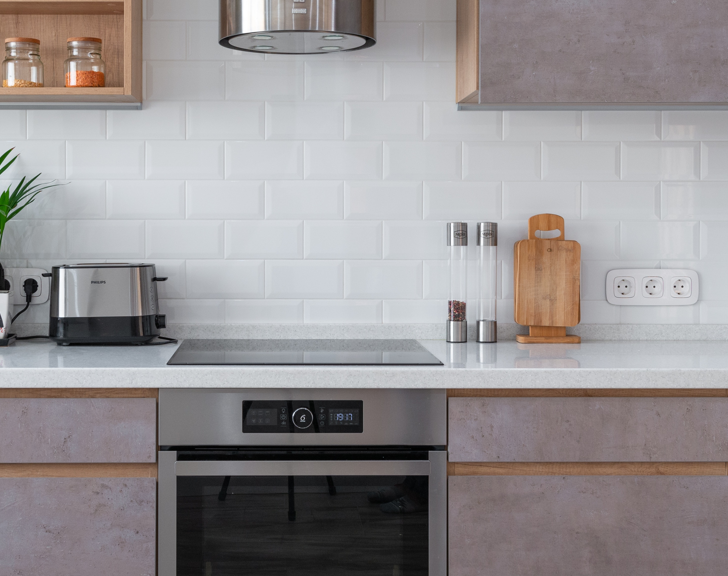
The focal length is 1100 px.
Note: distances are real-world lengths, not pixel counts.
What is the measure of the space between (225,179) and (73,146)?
39cm

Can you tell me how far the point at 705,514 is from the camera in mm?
2197

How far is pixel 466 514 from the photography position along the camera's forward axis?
2233 millimetres

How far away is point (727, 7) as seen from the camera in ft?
7.76

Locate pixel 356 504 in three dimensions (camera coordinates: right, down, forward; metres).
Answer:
(-0.01, 0.44, 2.26)

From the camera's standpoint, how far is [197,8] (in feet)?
9.23

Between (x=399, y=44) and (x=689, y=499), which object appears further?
(x=399, y=44)

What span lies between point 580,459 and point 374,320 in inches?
31.2

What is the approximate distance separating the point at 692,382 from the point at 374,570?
744 millimetres

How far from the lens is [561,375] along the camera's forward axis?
7.16 feet

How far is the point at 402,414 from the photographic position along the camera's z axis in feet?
7.32

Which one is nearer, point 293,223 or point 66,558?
point 66,558

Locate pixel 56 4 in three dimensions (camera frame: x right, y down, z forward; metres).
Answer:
(-0.73, -0.68, 2.67)

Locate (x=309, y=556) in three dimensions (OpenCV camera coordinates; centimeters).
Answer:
(-11, 54, 227)

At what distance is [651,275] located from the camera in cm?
278

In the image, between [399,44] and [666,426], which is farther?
[399,44]

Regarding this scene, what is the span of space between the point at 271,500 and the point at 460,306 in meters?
0.70

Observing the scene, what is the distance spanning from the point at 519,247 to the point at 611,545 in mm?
816

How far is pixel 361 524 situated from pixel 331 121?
3.49 feet

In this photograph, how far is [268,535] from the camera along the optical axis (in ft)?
7.46

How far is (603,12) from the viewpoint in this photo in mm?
2380
